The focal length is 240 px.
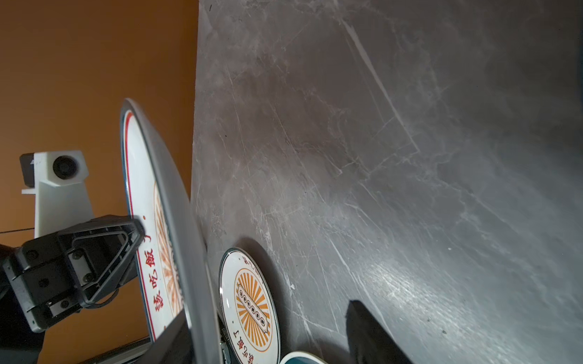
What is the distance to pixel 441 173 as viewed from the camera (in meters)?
0.171

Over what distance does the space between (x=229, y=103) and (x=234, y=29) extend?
10.9 centimetres

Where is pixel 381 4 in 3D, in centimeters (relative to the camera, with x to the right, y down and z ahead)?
(7.1, -13.4, 19.4)

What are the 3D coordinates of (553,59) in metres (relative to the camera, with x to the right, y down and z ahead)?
(0.133, -0.059, 0.131)

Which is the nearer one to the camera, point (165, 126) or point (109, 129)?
point (109, 129)

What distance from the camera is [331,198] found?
24.4 centimetres

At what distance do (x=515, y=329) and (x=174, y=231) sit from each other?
19.3 cm

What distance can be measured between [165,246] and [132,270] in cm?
8.6

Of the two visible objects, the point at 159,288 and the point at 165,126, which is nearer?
the point at 159,288

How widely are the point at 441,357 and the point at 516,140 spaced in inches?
5.63

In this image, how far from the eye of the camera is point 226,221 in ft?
1.422

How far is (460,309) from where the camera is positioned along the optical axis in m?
0.168

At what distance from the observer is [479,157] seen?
155 millimetres

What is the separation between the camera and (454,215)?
16.7 centimetres

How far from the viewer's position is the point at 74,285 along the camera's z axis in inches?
7.54

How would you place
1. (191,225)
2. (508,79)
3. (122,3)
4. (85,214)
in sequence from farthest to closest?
(122,3) > (85,214) > (508,79) > (191,225)

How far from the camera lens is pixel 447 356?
17.6 cm

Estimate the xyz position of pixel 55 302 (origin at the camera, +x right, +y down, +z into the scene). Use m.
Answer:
(-0.196, 0.094, 0.184)

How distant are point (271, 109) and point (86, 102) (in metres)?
0.410

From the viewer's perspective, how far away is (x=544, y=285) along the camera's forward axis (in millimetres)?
139

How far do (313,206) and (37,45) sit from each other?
547 mm

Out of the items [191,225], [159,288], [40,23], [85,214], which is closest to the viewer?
[191,225]

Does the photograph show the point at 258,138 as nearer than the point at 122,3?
Yes
